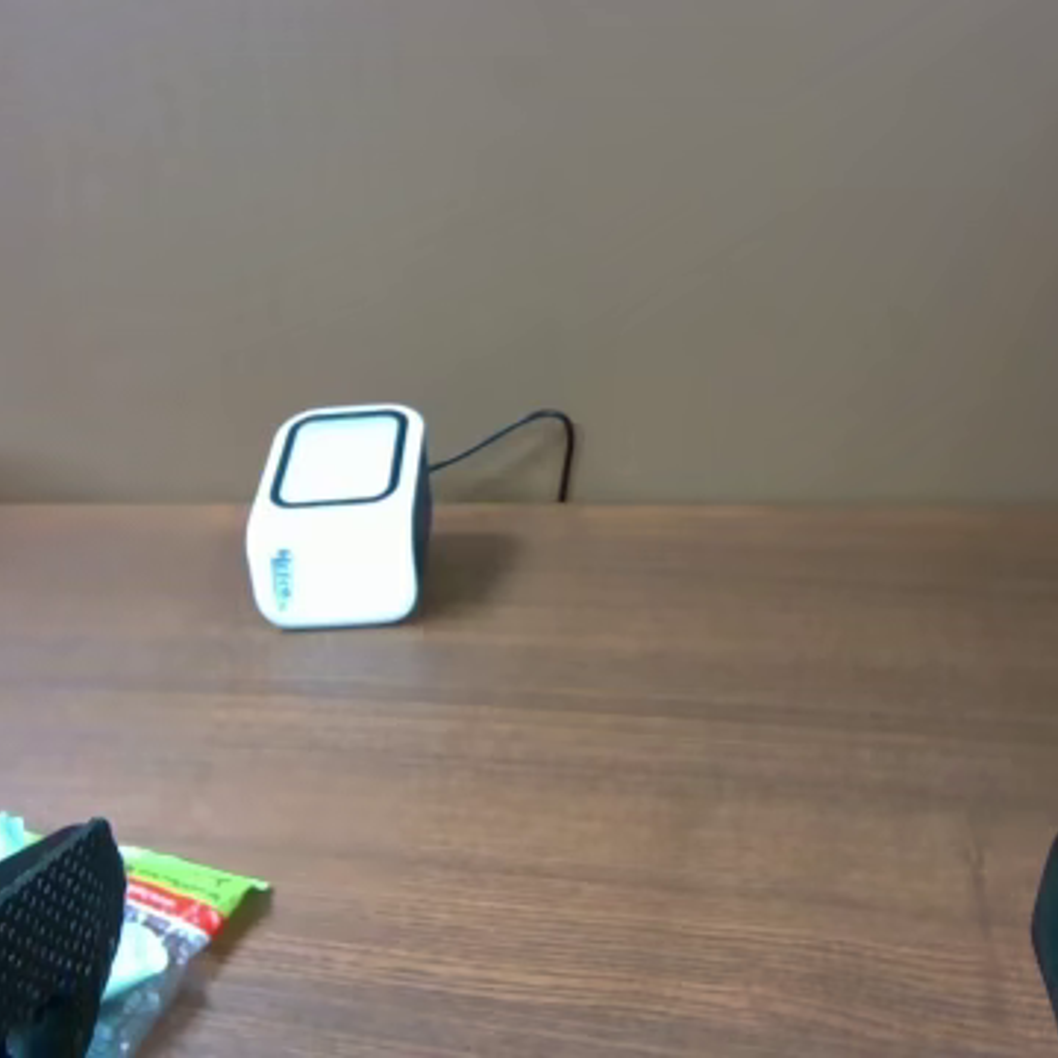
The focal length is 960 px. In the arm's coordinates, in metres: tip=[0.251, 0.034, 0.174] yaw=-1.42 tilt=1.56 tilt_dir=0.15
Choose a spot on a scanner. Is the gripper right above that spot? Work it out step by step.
Scanner: at (345, 521)
Where the gripper would land: below the picture
Gap right in the picture ≈ -0.132 m
Gap up in the picture ≈ 0.381 m
Picture right, in the arm's axes = (cos(yaw), sin(yaw)) = (cos(-1.42), sin(-1.42)) = (0.150, -0.989)
Picture up, in the arm's axes = (-sin(yaw), cos(yaw)) = (0.989, 0.150)
Move = gap right × picture right + gap up × picture up = -0.132 × (0.150, -0.989) + 0.381 × (0.989, 0.150) = (0.357, 0.188) m
New position = tip + move = (0.251, 0.034) + (0.357, 0.188) = (0.608, 0.222) m
Length of the move = √(0.357² + 0.188²) = 0.403 m
Lined up (within 0.02 m)? 0.403 ≥ 0.02, so no
